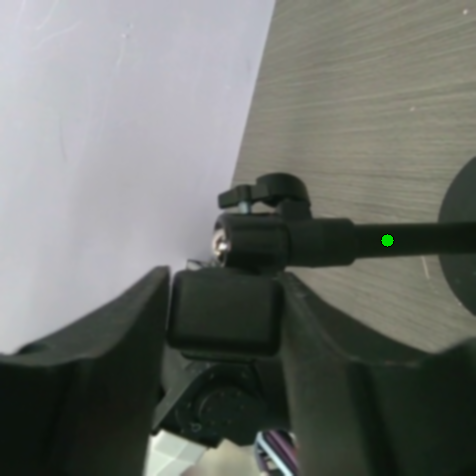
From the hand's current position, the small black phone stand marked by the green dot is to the right.
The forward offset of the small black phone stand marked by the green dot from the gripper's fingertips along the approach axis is 3 cm.
